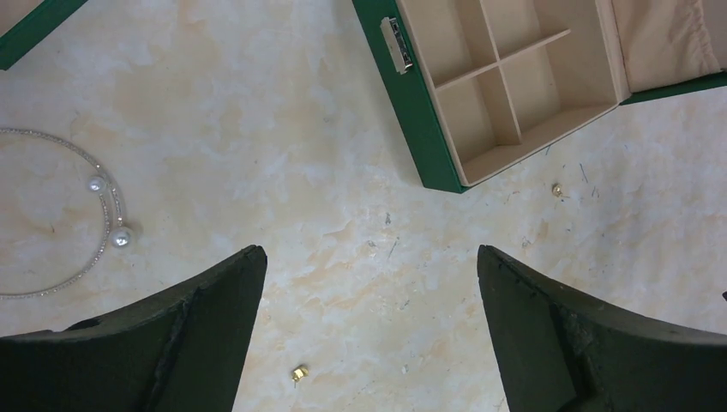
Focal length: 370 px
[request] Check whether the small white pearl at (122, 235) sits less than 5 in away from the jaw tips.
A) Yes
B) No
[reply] B)
